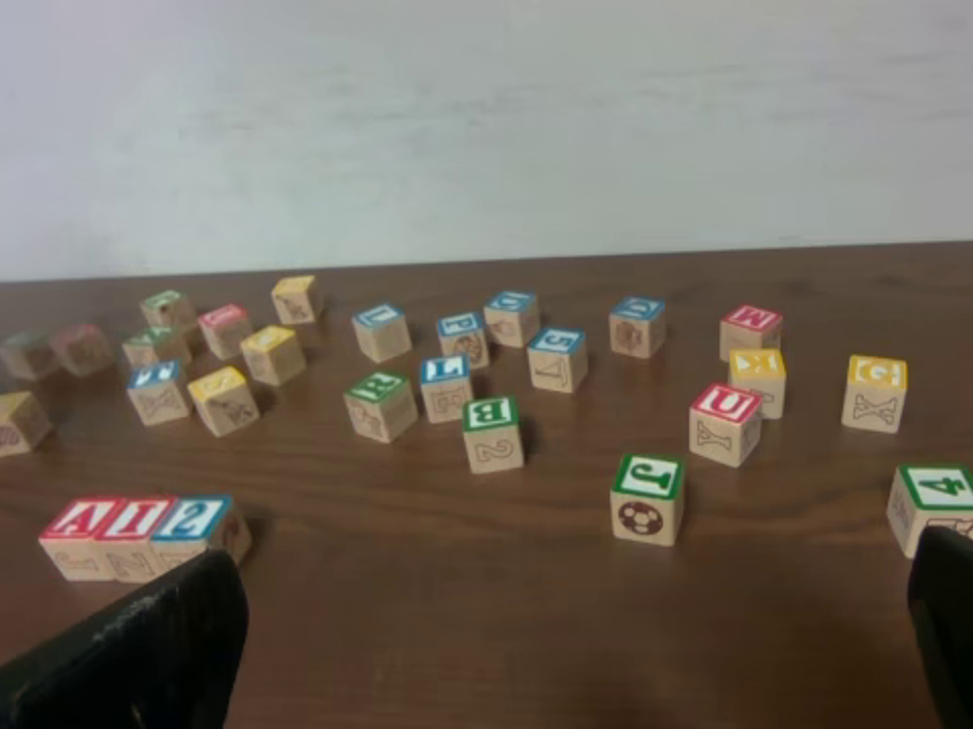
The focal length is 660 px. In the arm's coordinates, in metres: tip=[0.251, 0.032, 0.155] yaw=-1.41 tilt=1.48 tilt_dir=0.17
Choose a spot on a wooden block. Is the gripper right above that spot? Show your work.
Wooden block: at (726, 406)
Spot straight below the gripper: below the image
Offset right in the image ≈ 0.076 m
Offset up in the image ≈ 0.232 m
Image right, in the arm's axes = (cos(yaw), sin(yaw)) = (cos(-1.41), sin(-1.41)) = (0.160, -0.987)
Image up, in the arm's axes = (-sin(yaw), cos(yaw)) = (0.987, 0.160)
Move = offset right · image right + offset up · image up = 0.076 · (0.160, -0.987) + 0.232 · (0.987, 0.160) = (0.241, -0.038) m
Target = tip + move = (0.251, 0.032) + (0.241, -0.038) = (0.492, -0.006) m
Length of the move = √(0.241² + (-0.038)²) = 0.244 m
Lined up (within 0.02 m)? 0.244 ≥ 0.02, so no
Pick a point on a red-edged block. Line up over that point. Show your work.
Red-edged block: at (69, 535)
Spot straight below the gripper: below the image
Offset right in the image ≈ -0.253 m
Offset up in the image ≈ 0.168 m
Image right, in the arm's axes = (cos(yaw), sin(yaw)) = (cos(-1.41), sin(-1.41)) = (0.160, -0.987)
Image up, in the arm's axes = (-sin(yaw), cos(yaw)) = (0.987, 0.160)
Move = offset right · image right + offset up · image up = -0.253 · (0.160, -0.987) + 0.168 · (0.987, 0.160) = (0.125, 0.277) m
Target = tip + move = (0.251, 0.032) + (0.125, 0.277) = (0.376, 0.309) m
Length of the move = √(0.125² + 0.277²) = 0.304 m
Lined up before moving (within 0.02 m)? 0.304 ≥ 0.02, so no
